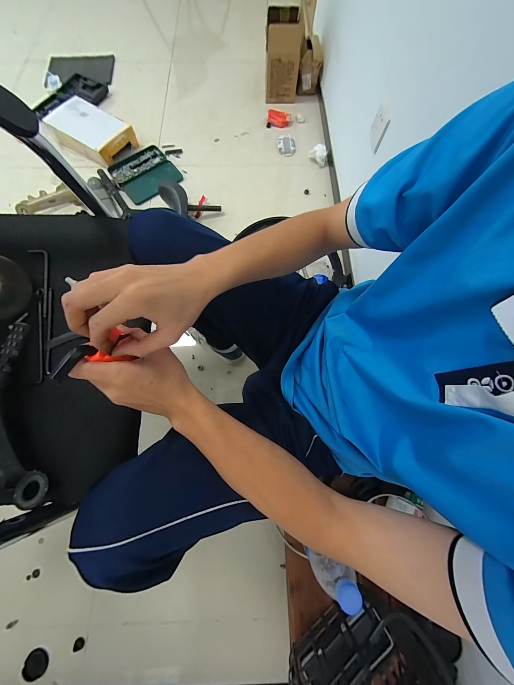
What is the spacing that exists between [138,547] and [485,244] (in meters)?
0.41

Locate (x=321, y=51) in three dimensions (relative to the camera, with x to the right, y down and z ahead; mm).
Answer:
(293, -1329, 1078)

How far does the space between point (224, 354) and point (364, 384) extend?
0.47 metres

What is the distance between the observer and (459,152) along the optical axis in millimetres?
189

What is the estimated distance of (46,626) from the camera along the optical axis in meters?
0.60

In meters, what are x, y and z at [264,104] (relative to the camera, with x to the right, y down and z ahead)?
(0.038, -1.200, 1.191)

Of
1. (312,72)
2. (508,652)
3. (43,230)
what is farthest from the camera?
(312,72)

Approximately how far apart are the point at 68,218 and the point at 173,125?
1.06m

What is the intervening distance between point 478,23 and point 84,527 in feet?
2.92

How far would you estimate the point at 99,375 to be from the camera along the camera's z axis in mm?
232

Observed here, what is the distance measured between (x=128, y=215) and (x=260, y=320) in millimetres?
845

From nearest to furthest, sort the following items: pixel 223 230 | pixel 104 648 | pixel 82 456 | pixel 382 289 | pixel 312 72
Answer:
pixel 382 289 < pixel 82 456 < pixel 104 648 < pixel 223 230 < pixel 312 72

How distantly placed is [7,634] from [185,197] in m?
1.38

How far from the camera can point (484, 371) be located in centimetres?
19.7

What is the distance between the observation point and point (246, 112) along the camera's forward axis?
118.4 cm

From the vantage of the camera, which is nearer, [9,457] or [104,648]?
[9,457]

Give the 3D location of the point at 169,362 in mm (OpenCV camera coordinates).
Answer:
(-105, 24, 284)

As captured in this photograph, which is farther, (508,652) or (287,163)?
(287,163)

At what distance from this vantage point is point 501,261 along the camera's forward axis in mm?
174

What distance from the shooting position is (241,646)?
0.58m

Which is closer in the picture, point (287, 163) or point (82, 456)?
point (82, 456)

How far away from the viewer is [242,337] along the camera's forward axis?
1.474ft

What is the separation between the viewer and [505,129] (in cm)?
16.2
